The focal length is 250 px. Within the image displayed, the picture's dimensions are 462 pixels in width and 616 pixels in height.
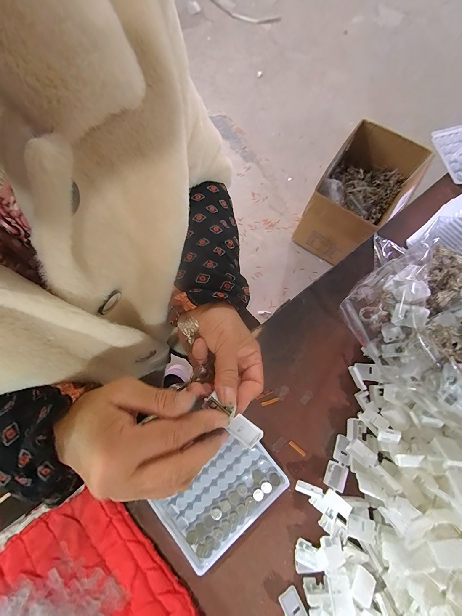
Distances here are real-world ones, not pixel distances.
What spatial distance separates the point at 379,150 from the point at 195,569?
4.249 ft

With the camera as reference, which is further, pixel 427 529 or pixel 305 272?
pixel 305 272

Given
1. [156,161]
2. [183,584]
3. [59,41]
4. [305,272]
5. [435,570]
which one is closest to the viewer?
[59,41]

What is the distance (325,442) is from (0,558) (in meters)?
0.37

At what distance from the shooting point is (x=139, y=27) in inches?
5.84

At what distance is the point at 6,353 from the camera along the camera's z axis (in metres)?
0.17

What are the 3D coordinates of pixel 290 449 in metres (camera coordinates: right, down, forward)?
(0.069, 0.165, 0.296)

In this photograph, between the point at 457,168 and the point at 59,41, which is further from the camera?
the point at 457,168

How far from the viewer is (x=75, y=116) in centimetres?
12.3

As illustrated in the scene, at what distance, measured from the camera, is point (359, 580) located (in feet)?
0.79

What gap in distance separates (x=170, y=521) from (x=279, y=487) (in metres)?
0.12

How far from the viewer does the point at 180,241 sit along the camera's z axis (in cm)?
23.5

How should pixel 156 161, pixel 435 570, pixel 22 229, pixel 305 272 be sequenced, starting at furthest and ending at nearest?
1. pixel 305 272
2. pixel 435 570
3. pixel 156 161
4. pixel 22 229

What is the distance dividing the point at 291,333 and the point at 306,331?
1.9 cm

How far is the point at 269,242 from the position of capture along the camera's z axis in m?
1.17

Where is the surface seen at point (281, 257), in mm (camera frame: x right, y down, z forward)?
(229, -227, 1147)

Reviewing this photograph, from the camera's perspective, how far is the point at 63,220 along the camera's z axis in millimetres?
135

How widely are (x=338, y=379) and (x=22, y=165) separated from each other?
1.131ft

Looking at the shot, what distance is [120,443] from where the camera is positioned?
17.4 cm

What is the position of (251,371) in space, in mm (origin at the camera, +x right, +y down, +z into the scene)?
(21, 64, 256)

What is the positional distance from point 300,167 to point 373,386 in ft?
4.17

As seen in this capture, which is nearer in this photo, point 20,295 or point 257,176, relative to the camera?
point 20,295

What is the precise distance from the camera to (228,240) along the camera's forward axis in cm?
29.0
